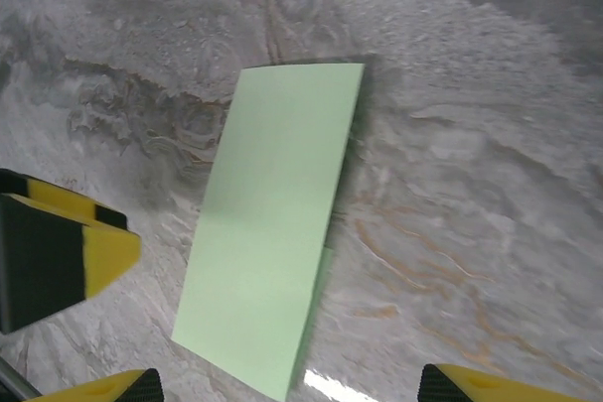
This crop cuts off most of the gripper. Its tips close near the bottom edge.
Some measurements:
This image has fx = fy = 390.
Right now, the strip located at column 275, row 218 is 152 mm from the gripper tips.
